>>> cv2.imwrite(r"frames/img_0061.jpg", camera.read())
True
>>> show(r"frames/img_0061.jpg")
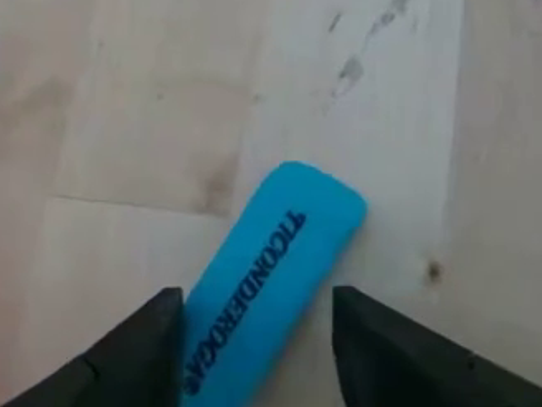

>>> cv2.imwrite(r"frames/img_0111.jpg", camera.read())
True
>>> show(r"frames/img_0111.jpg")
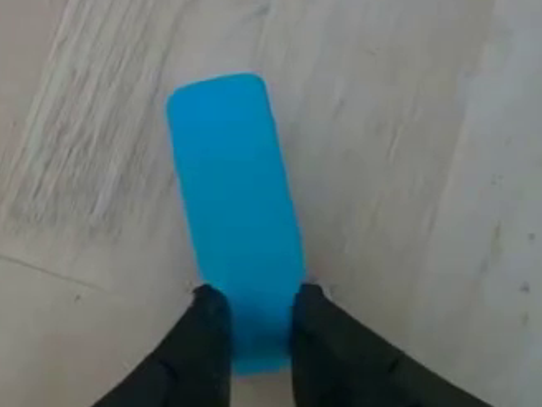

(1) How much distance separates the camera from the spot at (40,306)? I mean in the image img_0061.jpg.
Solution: around 11.5 centimetres
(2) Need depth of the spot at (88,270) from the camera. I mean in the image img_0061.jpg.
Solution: around 11.5 centimetres
